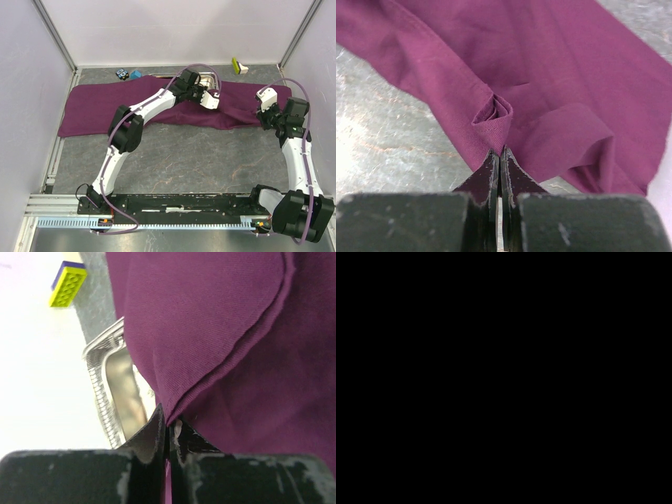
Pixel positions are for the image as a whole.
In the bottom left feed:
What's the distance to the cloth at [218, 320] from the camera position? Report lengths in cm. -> 11.5 cm.
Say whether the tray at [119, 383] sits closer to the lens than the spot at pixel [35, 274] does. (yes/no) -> Yes.
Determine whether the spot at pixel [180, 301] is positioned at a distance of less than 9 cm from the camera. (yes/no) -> No.
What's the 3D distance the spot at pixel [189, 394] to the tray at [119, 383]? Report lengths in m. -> 0.176 m.
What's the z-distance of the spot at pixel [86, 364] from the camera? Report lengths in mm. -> 263 mm.
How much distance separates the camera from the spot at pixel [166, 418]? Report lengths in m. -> 0.111 m.
